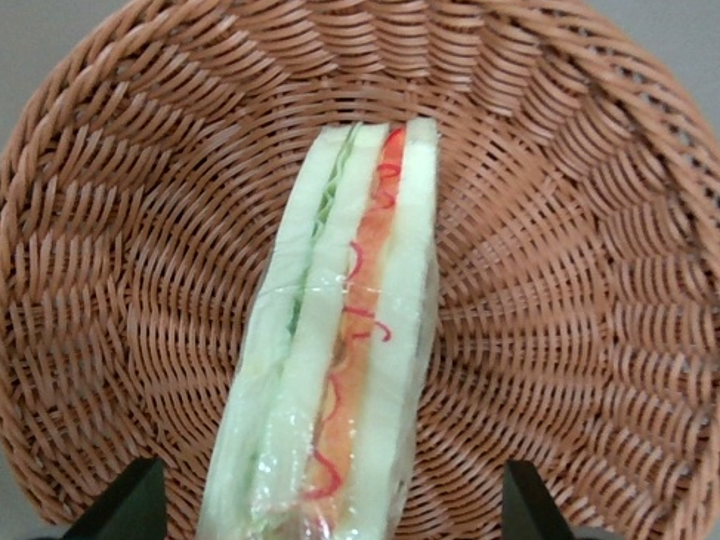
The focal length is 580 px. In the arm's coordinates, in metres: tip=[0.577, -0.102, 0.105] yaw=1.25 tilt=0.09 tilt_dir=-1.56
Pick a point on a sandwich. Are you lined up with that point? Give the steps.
Sandwich: pixel (340, 382)
Where the gripper would land: (338, 468)
Error right in the image ≈ 0.001 m
Error up in the image ≈ 0.026 m
Image right, in the arm's axes = (cos(yaw), sin(yaw)) = (cos(1.25), sin(1.25)) = (0.315, 0.949)
Image up, in the arm's axes = (-sin(yaw), cos(yaw)) = (-0.949, 0.315)
Move = error right × image right + error up × image up = 0.001 × (0.315, 0.949) + 0.026 × (-0.949, 0.315) = (-0.024, 0.009) m
New position = tip + move = (0.577, -0.102) + (-0.024, 0.009) = (0.553, -0.093) m
Distance to move = √((-0.024)² + 0.009²) = 0.026 m
Lined up (within 0.02 m)? 0.026 ≥ 0.02, so no
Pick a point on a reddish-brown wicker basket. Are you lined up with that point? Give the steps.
Reddish-brown wicker basket: pixel (614, 293)
Where the gripper would land: (338, 468)
Error right in the image ≈ 0.102 m
Error up in the image ≈ 0.033 m
Image right, in the arm's axes = (cos(yaw), sin(yaw)) = (cos(1.25), sin(1.25)) = (0.315, 0.949)
Image up, in the arm's axes = (-sin(yaw), cos(yaw)) = (-0.949, 0.315)
Move = error right × image right + error up × image up = 0.102 × (0.315, 0.949) + 0.033 × (-0.949, 0.315) = (0.001, 0.107) m
New position = tip + move = (0.577, -0.102) + (0.001, 0.107) = (0.578, 0.005) m
Distance to move = √(0.001² + 0.107²) = 0.107 m
Lined up (within 0.02 m)? 0.107 ≥ 0.02, so no
